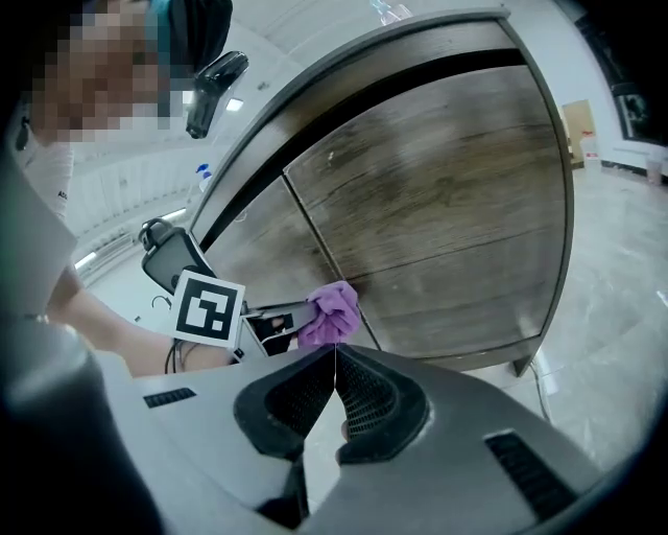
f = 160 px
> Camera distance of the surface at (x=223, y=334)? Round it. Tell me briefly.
The surface at (x=223, y=334) is at a depth of 13 cm.
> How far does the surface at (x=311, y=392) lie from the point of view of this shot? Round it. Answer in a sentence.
The surface at (x=311, y=392) has a depth from the camera of 8 cm.
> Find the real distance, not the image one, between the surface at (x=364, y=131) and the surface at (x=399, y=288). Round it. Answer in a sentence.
The vector from the surface at (x=364, y=131) to the surface at (x=399, y=288) has a length of 22 cm.
